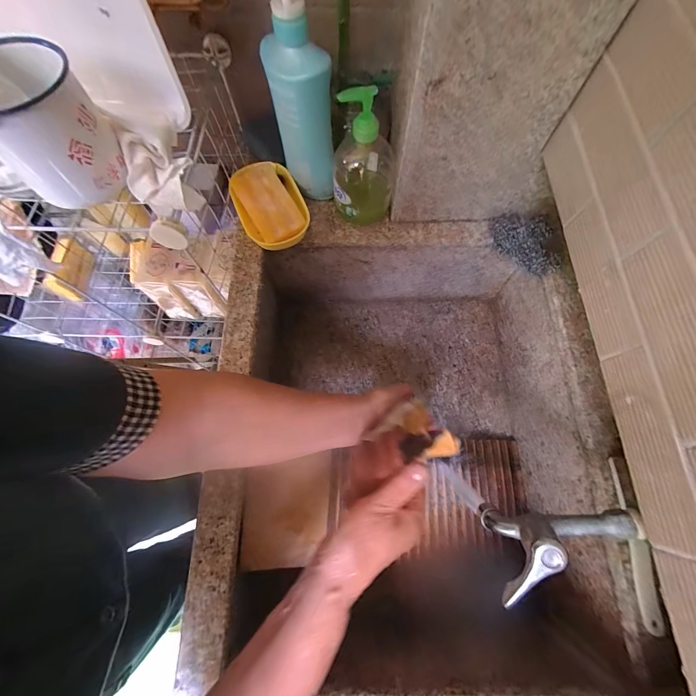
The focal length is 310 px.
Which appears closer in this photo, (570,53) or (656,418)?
(656,418)

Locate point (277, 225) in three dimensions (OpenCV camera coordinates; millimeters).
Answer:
(-101, -177, 441)

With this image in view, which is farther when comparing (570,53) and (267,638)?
(570,53)

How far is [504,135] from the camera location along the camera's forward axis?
1.160 ft

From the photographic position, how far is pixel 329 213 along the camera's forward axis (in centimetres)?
48.7

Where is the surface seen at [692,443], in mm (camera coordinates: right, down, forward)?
(235, 65, 209)

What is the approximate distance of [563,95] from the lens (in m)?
0.316

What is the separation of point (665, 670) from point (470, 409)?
0.363 meters

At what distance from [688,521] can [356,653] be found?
0.450m

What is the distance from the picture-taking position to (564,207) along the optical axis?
335mm

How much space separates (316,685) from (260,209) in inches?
19.75

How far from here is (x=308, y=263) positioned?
1.772 ft

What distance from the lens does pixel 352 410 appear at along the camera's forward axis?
37.0 centimetres

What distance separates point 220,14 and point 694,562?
0.749m

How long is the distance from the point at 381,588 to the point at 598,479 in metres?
0.375

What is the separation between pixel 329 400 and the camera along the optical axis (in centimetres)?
35.5

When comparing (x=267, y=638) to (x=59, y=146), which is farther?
(x=59, y=146)

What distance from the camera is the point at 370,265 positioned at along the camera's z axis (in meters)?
0.555

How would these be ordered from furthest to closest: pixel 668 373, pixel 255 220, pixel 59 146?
1. pixel 255 220
2. pixel 59 146
3. pixel 668 373

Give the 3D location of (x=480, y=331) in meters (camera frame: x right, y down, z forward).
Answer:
(0.287, -0.036, 0.661)

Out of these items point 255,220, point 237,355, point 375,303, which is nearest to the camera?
point 237,355

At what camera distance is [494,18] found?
259 millimetres
